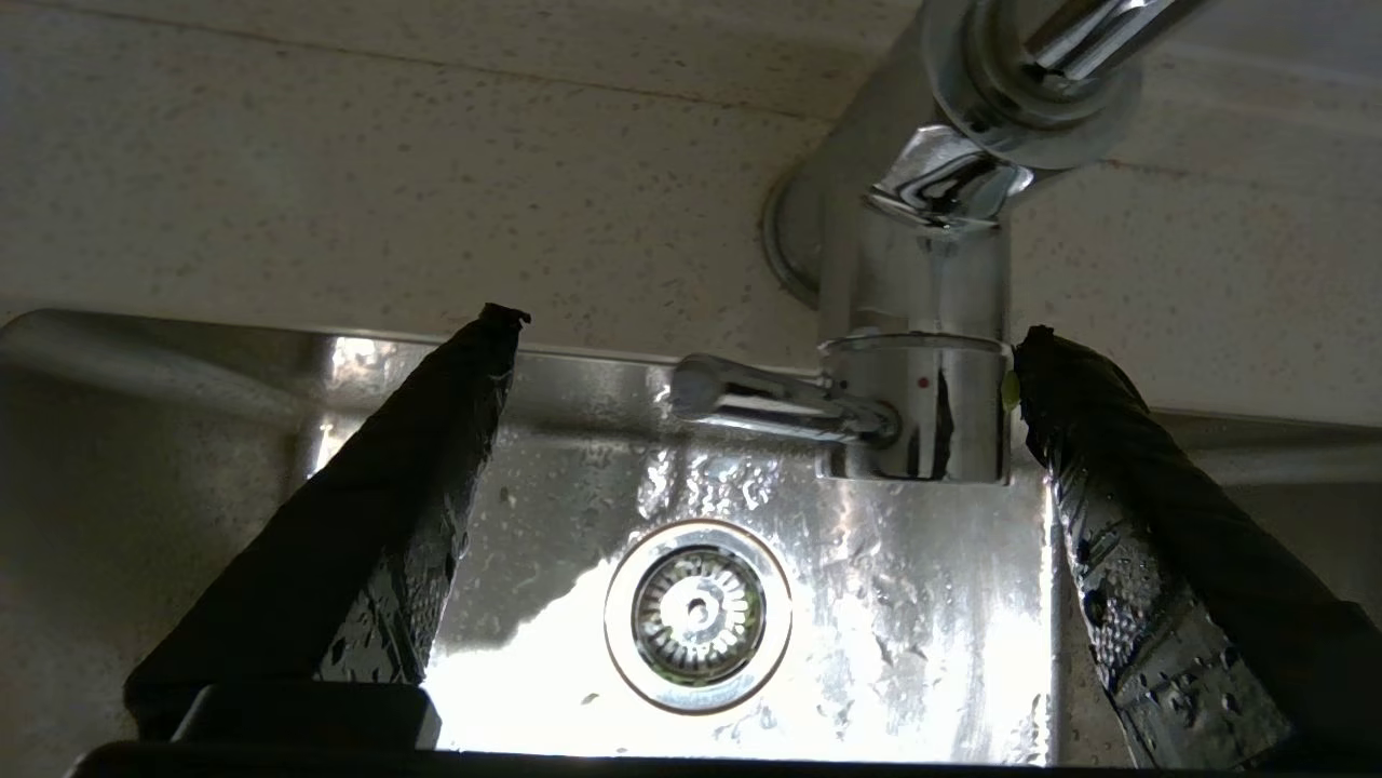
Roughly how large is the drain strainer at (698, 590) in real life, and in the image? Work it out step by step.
Real size: about 11.6 cm
Edge pixels: (698, 521), (698, 711)
Size in the image = 711 - 521 = 190 px
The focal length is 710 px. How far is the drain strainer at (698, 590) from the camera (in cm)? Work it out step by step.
Depth = focal length * real size / size in the image = 710 * 11.6 / 190 = 43.3 cm
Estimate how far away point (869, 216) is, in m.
0.17
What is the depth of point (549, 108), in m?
0.23
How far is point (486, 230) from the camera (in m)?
0.23
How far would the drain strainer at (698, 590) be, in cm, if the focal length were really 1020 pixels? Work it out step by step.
Depth = focal length * real size / size in the image = 1020 * 11.6 / 190 = 62.3 cm
